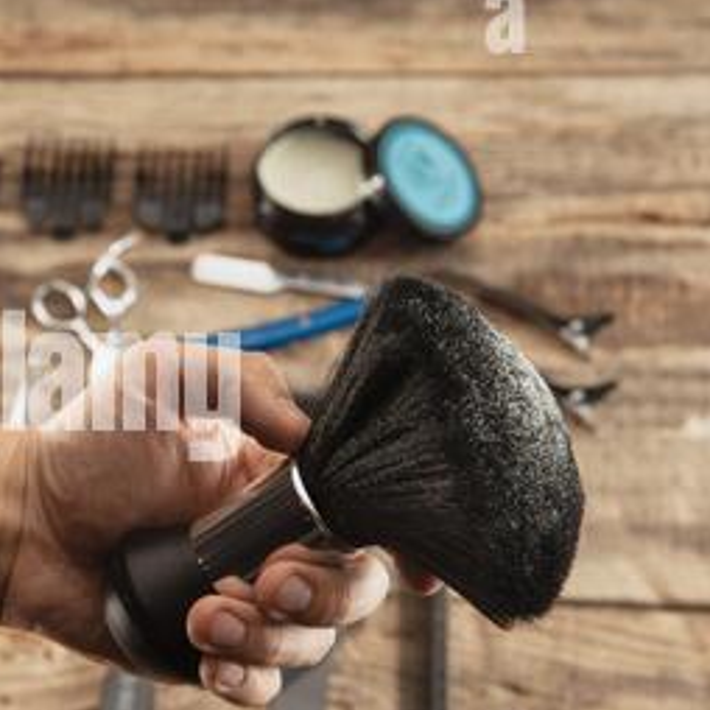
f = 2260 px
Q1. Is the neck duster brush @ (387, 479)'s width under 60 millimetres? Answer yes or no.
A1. No.

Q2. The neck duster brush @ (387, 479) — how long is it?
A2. ~165 millimetres.

